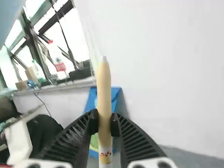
- Please report the distance between the lens and the dark bag @ (45, 133). (Unit: inches) Answer in a sentence.
- Its depth is about 32.4 inches.
- distance camera the blue box @ (115, 101)
(Unit: inches) Tell me briefly.
- 22.9 inches.
- From where the camera is, is the point at (40, 42) the more distant one compared to the point at (216, 27)?
- Yes
- The point at (214, 81) — depth? (Unit: inches) Tell me briefly.
- Roughly 14.9 inches from the viewpoint.
